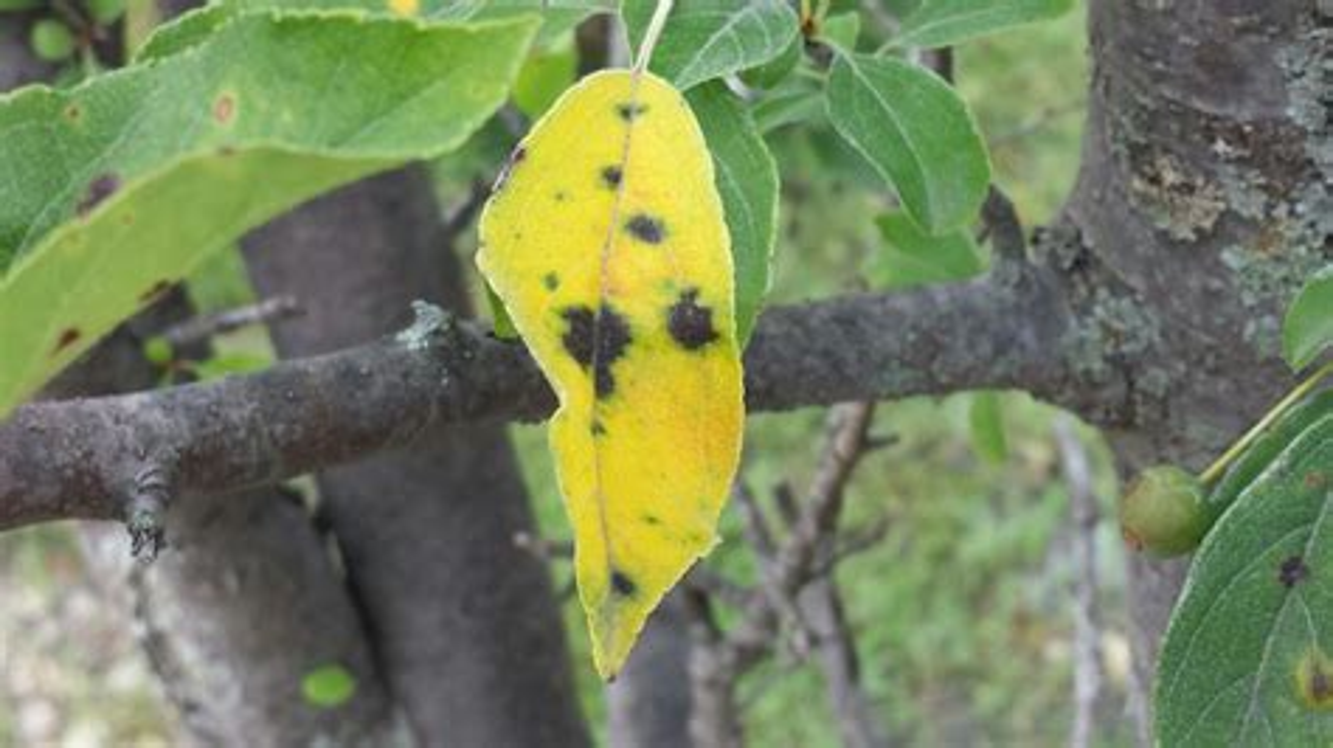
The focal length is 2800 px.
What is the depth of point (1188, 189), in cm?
44.7
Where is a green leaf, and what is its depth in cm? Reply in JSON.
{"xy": [741, 195], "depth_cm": 38.0}
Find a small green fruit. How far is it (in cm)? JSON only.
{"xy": [1162, 513], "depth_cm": 42.1}
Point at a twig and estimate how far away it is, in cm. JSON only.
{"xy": [232, 321], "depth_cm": 60.6}
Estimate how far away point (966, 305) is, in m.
0.478
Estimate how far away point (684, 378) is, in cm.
36.0
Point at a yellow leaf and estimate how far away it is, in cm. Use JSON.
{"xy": [625, 336], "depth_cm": 35.7}
